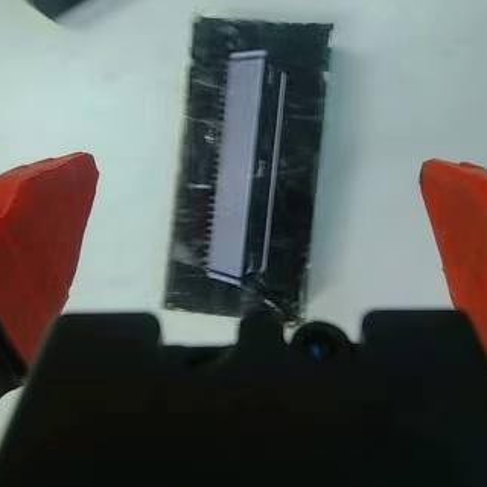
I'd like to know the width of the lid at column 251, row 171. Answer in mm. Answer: I'd estimate 55 mm.
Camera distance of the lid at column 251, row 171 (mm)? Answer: Maybe 174 mm.
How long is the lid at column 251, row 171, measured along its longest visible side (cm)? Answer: Roughly 11.4 cm at its longest.
